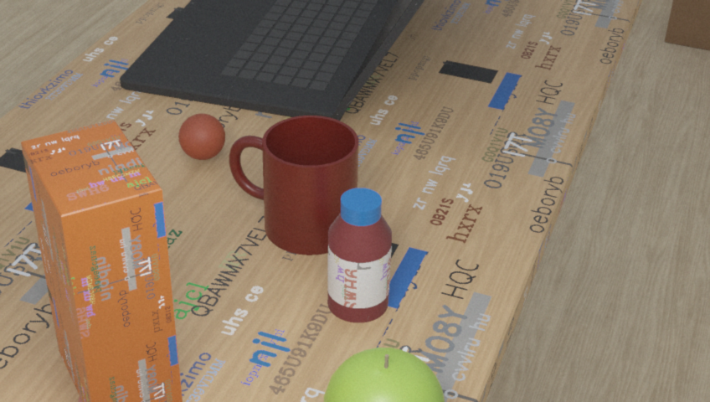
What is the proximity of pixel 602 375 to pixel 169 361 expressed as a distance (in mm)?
1135

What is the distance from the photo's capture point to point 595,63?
1190 mm

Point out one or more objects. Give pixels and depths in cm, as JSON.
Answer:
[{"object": "laptop", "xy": [271, 54], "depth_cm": 116.4}, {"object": "ball", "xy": [202, 136], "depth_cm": 99.0}]

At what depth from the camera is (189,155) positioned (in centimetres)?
100.5

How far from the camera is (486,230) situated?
941 mm

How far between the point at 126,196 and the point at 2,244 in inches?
11.86

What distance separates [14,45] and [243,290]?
1.904 metres

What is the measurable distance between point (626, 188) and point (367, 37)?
3.623 ft

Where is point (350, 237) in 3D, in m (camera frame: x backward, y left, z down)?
(-0.802, 0.003, 0.027)

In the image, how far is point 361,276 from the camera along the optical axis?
0.815 meters

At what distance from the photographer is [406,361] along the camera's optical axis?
0.707 m

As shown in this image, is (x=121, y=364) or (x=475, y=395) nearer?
(x=121, y=364)

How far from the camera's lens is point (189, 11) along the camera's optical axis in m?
1.242

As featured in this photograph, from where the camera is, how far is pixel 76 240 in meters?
0.653

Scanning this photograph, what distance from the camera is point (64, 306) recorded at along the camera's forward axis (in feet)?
2.377

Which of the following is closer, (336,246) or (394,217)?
(336,246)

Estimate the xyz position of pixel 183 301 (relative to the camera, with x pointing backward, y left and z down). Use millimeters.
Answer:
(-858, 134, 78)

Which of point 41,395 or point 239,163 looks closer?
point 41,395
